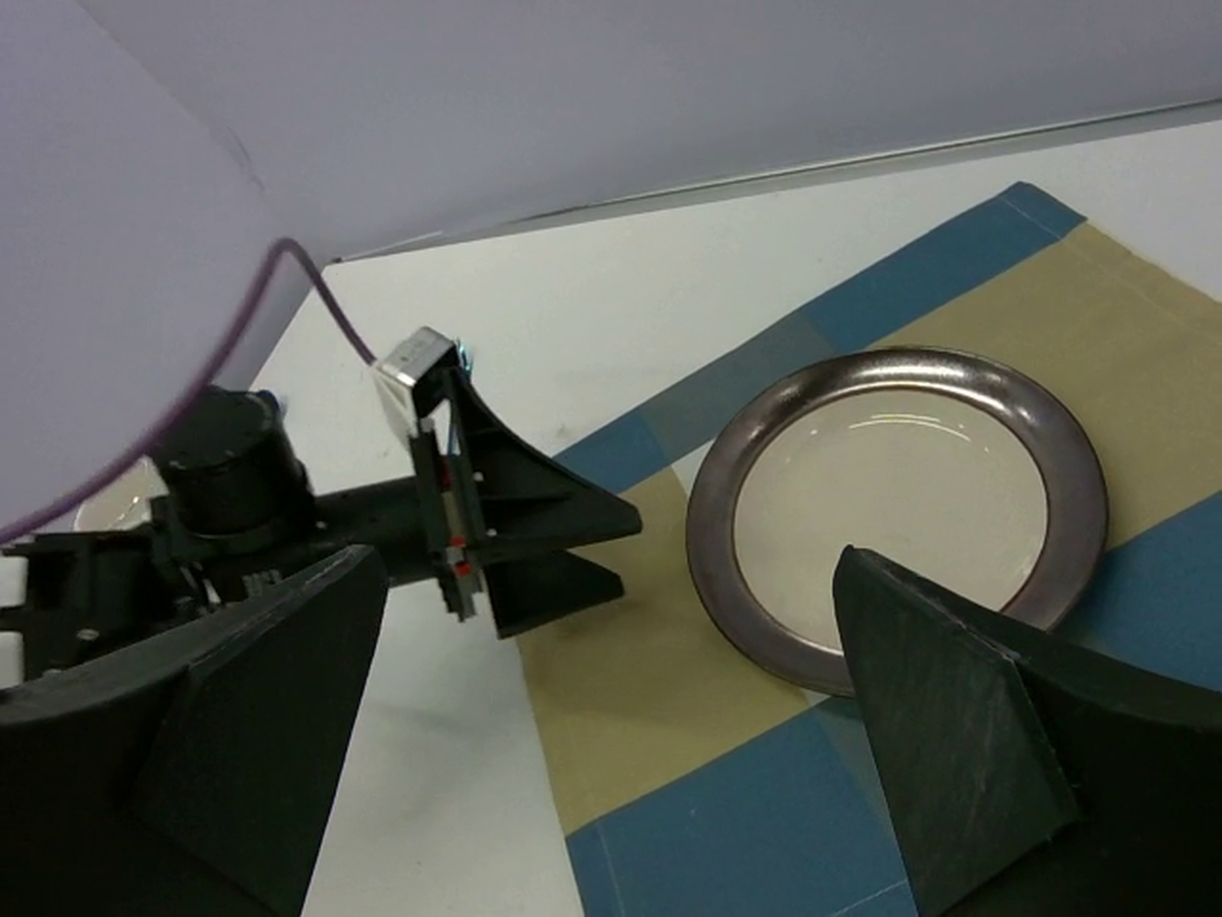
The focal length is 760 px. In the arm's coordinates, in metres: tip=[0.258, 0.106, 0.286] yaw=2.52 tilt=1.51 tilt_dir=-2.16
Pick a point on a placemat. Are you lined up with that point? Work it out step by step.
Placemat: pixel (715, 788)
Where the gripper would land if lowered vertically: (870, 828)
Offset right in the image ≈ -0.076 m
Offset up in the image ≈ 0.027 m
Image right, in the arm's axes = (cos(yaw), sin(yaw)) = (cos(2.52), sin(2.52)) = (-0.813, 0.582)
Image up, in the arm's axes = (-sin(yaw), cos(yaw)) = (-0.582, -0.813)
Move = offset right · image right + offset up · image up = -0.076 · (-0.813, 0.582) + 0.027 · (-0.582, -0.813) = (0.046, -0.066) m
Target = tip + move = (0.258, 0.106) + (0.046, -0.066) = (0.304, 0.040) m
Length of the move = √(0.046² + (-0.066)²) = 0.080 m
Lined up (within 0.02 m)? 0.080 ≥ 0.02, so no
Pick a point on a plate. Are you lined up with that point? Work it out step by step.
Plate: pixel (923, 457)
Where the gripper would land if lowered vertically: (870, 828)
Offset right in the image ≈ 0.071 m
Offset up in the image ≈ 0.193 m
Image right, in the arm's axes = (cos(yaw), sin(yaw)) = (cos(2.52), sin(2.52)) = (-0.813, 0.582)
Image up, in the arm's axes = (-sin(yaw), cos(yaw)) = (-0.582, -0.813)
Move = offset right · image right + offset up · image up = 0.071 · (-0.813, 0.582) + 0.193 · (-0.582, -0.813) = (-0.170, -0.116) m
Target = tip + move = (0.258, 0.106) + (-0.170, -0.116) = (0.088, -0.010) m
Length of the move = √((-0.170)² + (-0.116)²) = 0.206 m
Lined up (within 0.02 m)? 0.206 ≥ 0.02, so no
